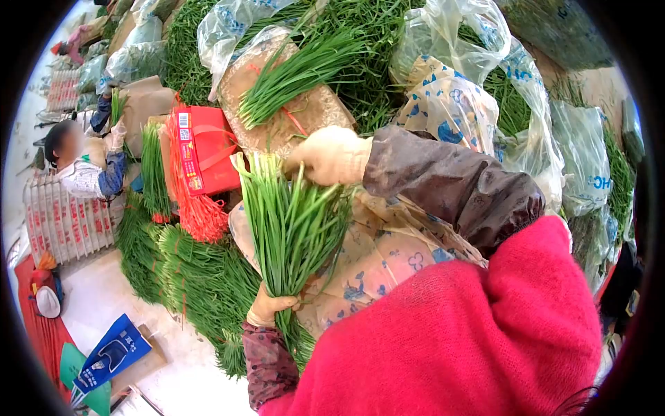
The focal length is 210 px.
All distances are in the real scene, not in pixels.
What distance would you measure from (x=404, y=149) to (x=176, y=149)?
0.628 metres

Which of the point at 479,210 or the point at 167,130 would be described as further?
the point at 167,130

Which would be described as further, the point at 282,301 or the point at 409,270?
the point at 282,301

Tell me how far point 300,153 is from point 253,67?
479 millimetres

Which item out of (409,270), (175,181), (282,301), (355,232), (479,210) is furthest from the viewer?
(175,181)

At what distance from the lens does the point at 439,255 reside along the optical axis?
0.257 metres

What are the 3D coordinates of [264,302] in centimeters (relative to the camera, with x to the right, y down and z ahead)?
(-11.6, 17.3, 36.3)

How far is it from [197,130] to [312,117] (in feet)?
1.128

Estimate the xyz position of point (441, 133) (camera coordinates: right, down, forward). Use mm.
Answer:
(203, -136, 318)

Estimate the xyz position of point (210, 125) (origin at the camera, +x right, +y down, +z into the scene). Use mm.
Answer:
(-363, -264, 553)

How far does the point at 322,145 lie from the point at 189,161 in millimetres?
454

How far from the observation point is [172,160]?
0.517 m

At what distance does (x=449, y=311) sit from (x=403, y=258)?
117 millimetres

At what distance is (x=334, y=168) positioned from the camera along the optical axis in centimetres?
26.6

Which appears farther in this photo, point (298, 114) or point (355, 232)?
point (298, 114)

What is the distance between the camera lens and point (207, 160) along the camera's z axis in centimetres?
54.0

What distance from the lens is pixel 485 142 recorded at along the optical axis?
0.284m

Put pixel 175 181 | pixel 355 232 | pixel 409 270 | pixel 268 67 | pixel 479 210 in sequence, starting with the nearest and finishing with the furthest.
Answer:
pixel 479 210 < pixel 409 270 < pixel 355 232 < pixel 268 67 < pixel 175 181

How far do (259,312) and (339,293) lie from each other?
0.169 metres

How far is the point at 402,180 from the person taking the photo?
235 mm

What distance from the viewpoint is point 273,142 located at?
1.926 feet

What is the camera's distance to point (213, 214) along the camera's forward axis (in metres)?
0.542

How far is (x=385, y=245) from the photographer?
0.312 m
